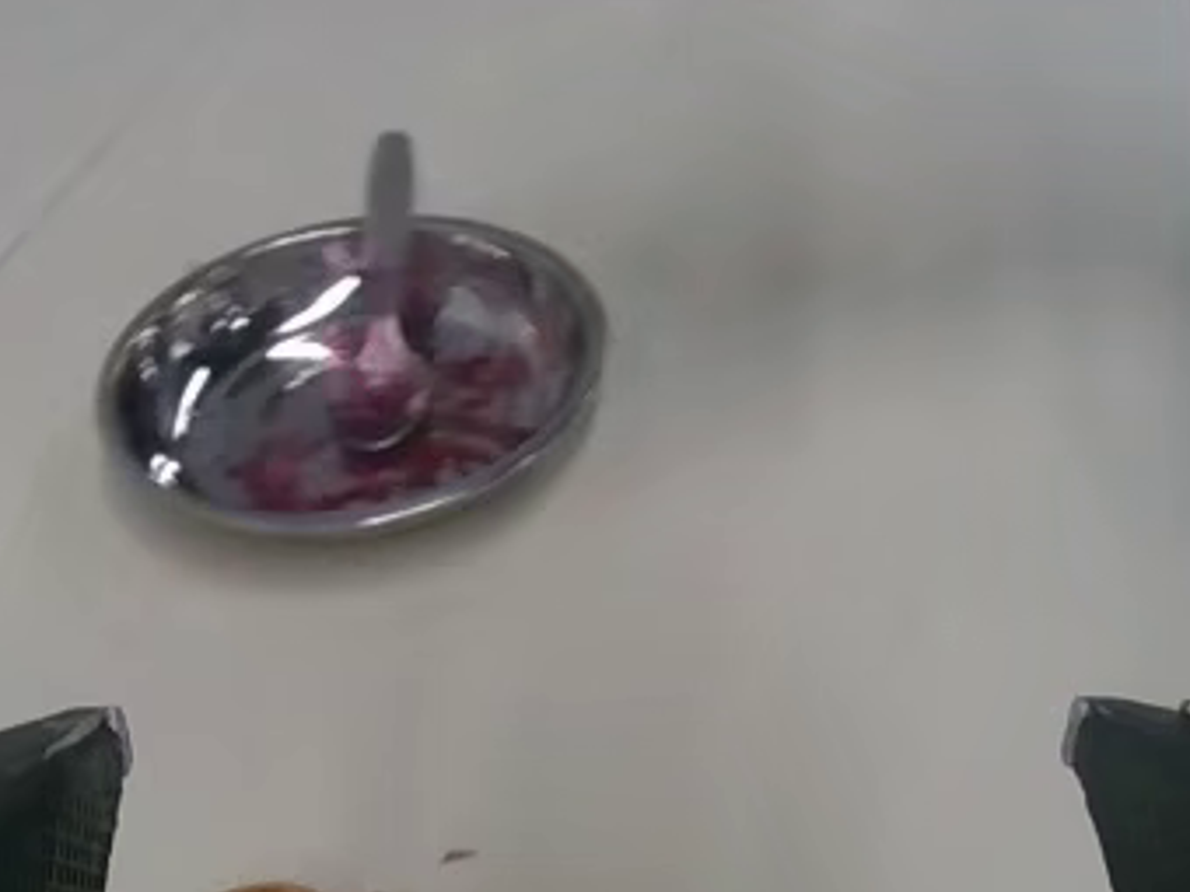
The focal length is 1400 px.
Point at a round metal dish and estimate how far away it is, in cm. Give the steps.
Position in the image: (222, 386)
Edge pixels: (102, 389), (595, 369)
Span in the image = sqrt((595 - 102)^2 + (389 - 369)^2) = 493 px
True span: about 13.4 cm
Distance = focal length * true span / span in the image = 1400 * 13.4 / 493 = 38.1 cm
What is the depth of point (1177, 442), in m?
0.356
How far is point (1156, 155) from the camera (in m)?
0.444
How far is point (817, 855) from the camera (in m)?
0.284
